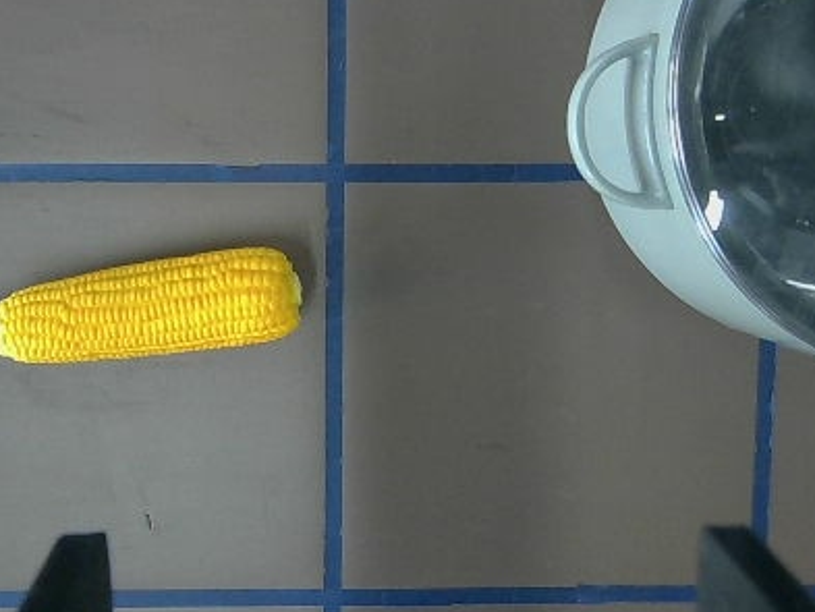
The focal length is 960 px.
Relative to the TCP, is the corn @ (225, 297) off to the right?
no
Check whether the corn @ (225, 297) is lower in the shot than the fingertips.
no
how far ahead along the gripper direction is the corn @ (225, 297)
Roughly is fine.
32cm
